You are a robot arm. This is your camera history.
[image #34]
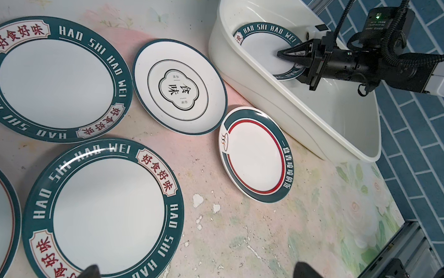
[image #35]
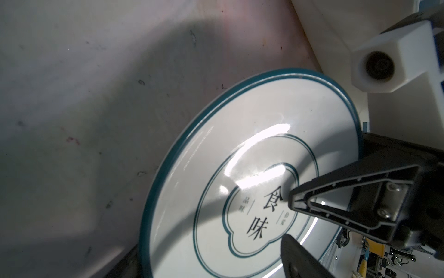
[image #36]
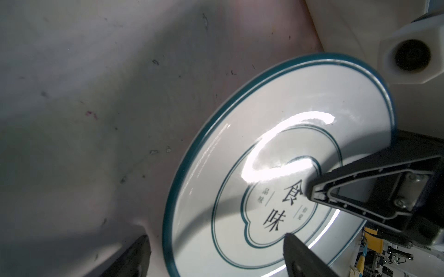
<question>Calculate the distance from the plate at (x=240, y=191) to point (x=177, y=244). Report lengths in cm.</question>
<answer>4.8</answer>
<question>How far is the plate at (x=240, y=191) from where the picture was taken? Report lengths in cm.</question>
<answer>10.5</answer>
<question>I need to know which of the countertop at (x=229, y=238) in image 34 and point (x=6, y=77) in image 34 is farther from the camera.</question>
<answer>countertop at (x=229, y=238) in image 34</answer>
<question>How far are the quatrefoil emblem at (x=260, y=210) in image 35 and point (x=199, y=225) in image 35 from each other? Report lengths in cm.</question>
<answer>5.6</answer>
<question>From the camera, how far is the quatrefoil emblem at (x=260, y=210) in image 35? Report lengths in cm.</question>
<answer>12.7</answer>
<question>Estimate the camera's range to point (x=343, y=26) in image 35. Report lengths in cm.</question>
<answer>14.8</answer>
